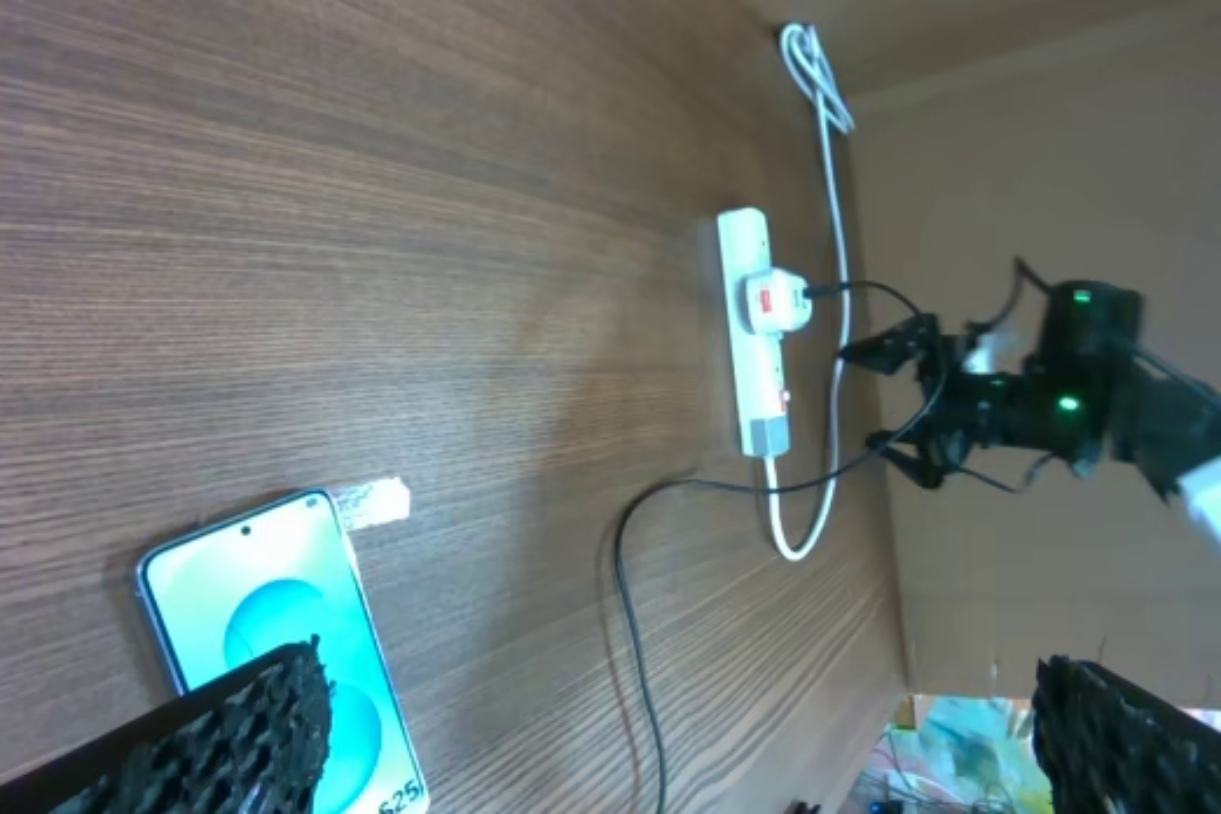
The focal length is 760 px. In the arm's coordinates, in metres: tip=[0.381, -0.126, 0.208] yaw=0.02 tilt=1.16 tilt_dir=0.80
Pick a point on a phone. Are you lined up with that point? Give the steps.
Phone: at (253, 585)
Spot straight below the gripper: (6, 636)
Gap right in the picture: about 0.062 m
Gap up in the picture: about 0.016 m
Picture right, in the arm's axes = (cos(yaw), sin(yaw)) = (cos(0.02), sin(0.02)) = (1.000, 0.020)
Picture up, in the arm's axes = (-sin(yaw), cos(yaw)) = (-0.020, 1.000)
Move = gap right * picture right + gap up * picture up = 0.062 * (1.000, 0.020) + 0.016 * (-0.020, 1.000) = (0.062, 0.017) m
New position = tip + move = (0.381, -0.126) + (0.062, 0.017) = (0.443, -0.109) m
Distance to move = sqrt(0.062^2 + 0.017^2) = 0.064 m
Lined up (within 0.02 m)? 0.064 >= 0.02, so no
